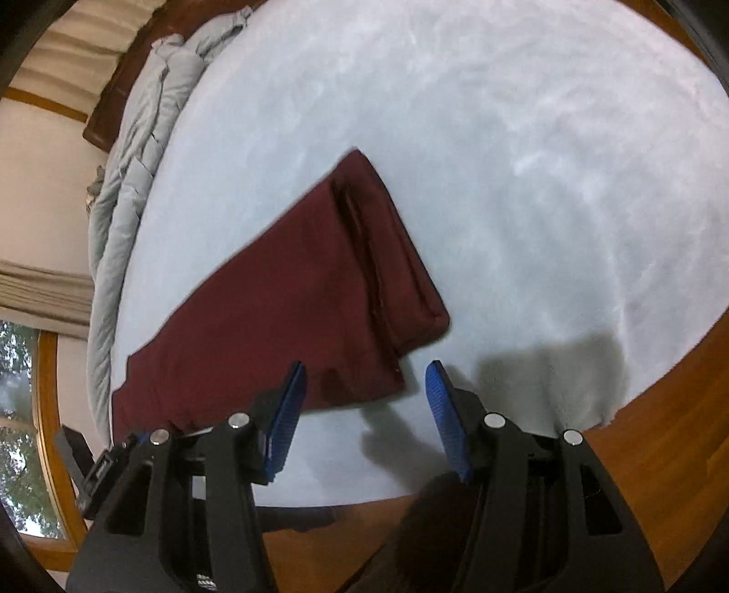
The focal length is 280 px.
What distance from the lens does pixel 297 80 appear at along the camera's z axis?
272 mm

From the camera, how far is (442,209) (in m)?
0.147

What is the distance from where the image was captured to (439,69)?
0.157 m

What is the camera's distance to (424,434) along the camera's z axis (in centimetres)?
14.5

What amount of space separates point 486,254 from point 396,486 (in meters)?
0.149

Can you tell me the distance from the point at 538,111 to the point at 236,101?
1.782 ft

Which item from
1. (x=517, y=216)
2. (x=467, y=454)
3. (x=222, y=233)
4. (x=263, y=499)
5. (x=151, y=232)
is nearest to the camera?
(x=467, y=454)

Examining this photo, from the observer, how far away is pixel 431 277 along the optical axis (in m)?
0.149

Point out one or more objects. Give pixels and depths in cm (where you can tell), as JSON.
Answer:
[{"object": "pants", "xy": [283, 310], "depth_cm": 19.5}, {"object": "window", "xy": [17, 410]}]

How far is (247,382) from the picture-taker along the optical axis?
0.211 m

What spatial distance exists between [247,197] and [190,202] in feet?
0.799

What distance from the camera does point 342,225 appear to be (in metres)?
0.179

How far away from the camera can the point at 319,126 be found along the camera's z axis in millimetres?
220

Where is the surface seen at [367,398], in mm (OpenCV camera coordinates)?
(1, 60, 161)

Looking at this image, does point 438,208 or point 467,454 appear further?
point 438,208

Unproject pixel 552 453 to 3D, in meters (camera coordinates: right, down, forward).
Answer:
(0.057, 0.047, 0.061)

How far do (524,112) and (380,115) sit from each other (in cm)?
10.8

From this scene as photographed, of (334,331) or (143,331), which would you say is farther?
(143,331)
